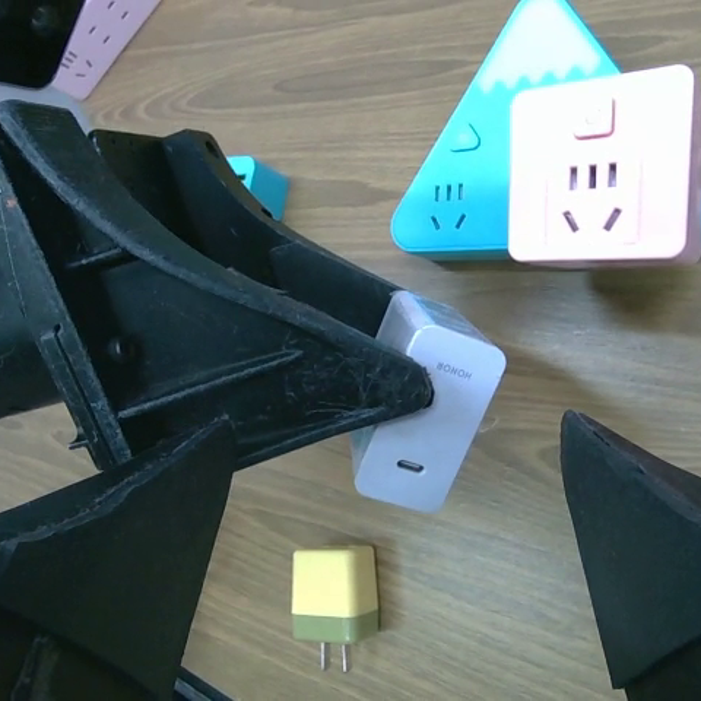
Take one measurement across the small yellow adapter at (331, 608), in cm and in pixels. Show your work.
Actual span ≈ 4.5 cm
Edge pixels: (290, 611), (378, 605)
Apparent span = √((378 − 290)² + (611 − 605)²) = 88 px
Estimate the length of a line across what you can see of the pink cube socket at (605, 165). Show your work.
Actual span ≈ 5.8 cm
Edge pixels: (604, 79), (607, 261)
Apparent span = √((607 − 604)² + (261 − 79)²) = 182 px
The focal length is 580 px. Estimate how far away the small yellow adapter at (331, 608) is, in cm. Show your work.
Depth = focal length × actual span / apparent span = 580 × 4.5 / 88 = 29.7 cm
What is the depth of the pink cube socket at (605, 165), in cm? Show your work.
Depth = focal length × actual span / apparent span = 580 × 5.8 / 182 = 18.5 cm
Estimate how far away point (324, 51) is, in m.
0.39
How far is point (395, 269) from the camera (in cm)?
33.2
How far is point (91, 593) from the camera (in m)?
0.09
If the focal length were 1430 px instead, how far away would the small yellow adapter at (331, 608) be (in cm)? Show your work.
Depth = focal length × actual span / apparent span = 1430 × 4.5 / 88 = 73.1 cm
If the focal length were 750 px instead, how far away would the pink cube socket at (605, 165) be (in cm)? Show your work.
Depth = focal length × actual span / apparent span = 750 × 5.8 / 182 = 23.9 cm
